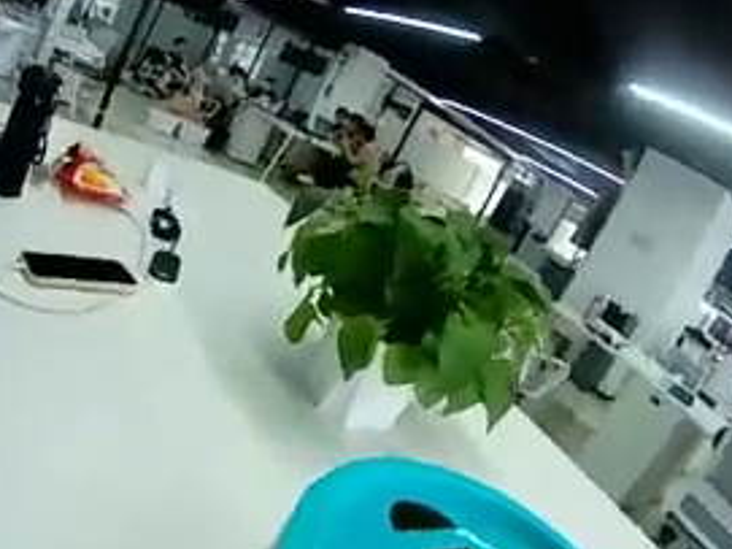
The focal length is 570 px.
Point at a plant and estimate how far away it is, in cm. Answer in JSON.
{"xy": [414, 277], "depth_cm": 60.0}
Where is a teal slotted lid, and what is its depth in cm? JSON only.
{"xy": [384, 520], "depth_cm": 23.7}
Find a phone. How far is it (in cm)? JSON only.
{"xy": [47, 269], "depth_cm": 69.0}
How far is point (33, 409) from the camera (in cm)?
47.7
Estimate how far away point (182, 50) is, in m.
6.259
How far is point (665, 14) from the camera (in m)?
2.408
